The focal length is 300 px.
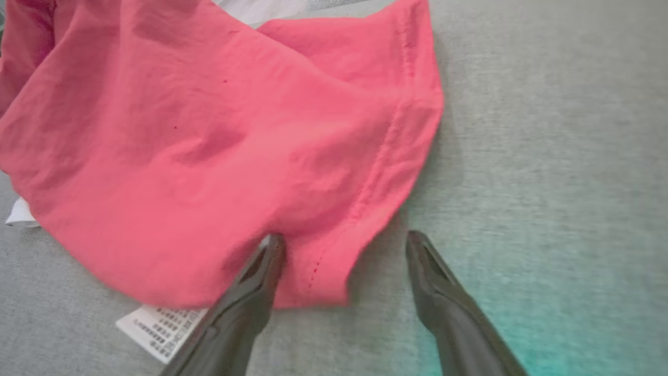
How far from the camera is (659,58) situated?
0.135 meters

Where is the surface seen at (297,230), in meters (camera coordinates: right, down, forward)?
(-0.013, 0.015, 0.106)

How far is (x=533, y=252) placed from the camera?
93 millimetres

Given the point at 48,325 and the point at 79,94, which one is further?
the point at 79,94

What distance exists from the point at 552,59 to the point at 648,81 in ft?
0.135

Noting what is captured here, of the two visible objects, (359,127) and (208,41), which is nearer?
(359,127)

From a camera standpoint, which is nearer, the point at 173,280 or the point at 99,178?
the point at 173,280

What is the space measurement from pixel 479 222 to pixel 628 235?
45 millimetres

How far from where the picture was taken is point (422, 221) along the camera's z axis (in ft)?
0.360

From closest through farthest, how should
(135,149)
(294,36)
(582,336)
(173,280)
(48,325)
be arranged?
(582,336)
(173,280)
(48,325)
(135,149)
(294,36)

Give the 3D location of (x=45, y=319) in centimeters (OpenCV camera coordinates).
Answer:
(-13.3, 6.0, 13.0)

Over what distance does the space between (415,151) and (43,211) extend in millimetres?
194

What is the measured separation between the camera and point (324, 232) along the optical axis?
107 mm

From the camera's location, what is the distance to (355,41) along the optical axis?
0.166 m

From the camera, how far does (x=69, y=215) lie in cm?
15.4

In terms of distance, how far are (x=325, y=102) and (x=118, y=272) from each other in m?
0.110

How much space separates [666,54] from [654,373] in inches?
5.89

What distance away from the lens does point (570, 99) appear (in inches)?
5.11

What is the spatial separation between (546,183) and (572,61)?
0.081m

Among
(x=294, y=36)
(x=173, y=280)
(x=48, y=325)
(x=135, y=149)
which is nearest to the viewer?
(x=173, y=280)

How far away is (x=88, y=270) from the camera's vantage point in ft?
0.460

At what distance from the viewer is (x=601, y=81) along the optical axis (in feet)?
0.437

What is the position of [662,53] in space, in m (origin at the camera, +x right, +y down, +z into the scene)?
(0.155, -0.064, 0.137)
